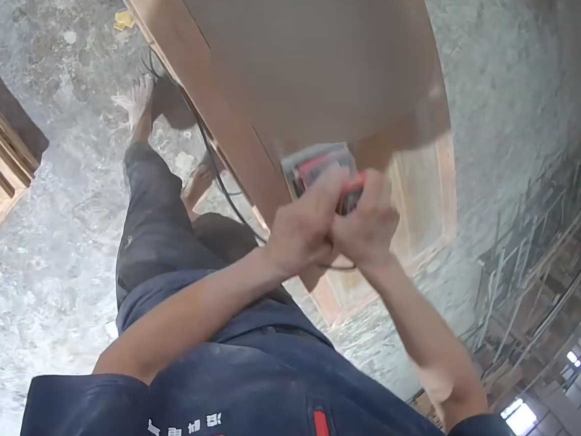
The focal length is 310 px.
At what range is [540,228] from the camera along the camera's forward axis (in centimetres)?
253.1

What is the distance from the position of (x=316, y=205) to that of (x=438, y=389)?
0.304m

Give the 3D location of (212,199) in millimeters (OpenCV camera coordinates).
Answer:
(-327, -78, 1264)

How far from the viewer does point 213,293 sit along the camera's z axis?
0.351m

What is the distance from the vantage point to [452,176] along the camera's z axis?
0.679m

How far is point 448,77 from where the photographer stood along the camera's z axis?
4.505 ft

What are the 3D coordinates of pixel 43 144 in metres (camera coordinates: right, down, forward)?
(-0.877, -0.279, 0.822)

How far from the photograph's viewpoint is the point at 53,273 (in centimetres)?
104.4

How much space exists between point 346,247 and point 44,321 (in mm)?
1539

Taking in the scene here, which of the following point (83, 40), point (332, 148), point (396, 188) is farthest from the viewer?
point (83, 40)

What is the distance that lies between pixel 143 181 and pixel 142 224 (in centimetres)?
12.1

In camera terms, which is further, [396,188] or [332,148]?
[396,188]

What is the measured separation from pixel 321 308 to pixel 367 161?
377mm

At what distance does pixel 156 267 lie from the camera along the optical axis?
0.453 m

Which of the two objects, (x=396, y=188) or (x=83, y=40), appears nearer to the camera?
(x=396, y=188)

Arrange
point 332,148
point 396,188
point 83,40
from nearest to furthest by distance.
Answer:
point 332,148
point 396,188
point 83,40

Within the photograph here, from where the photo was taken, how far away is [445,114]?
1.873ft

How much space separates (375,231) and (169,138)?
89.0 centimetres

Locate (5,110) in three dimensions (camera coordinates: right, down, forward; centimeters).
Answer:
(-99.1, -40.2, 68.3)

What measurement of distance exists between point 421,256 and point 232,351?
66.3 cm

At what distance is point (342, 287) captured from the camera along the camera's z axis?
2.316 ft

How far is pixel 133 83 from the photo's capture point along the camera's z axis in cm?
86.6
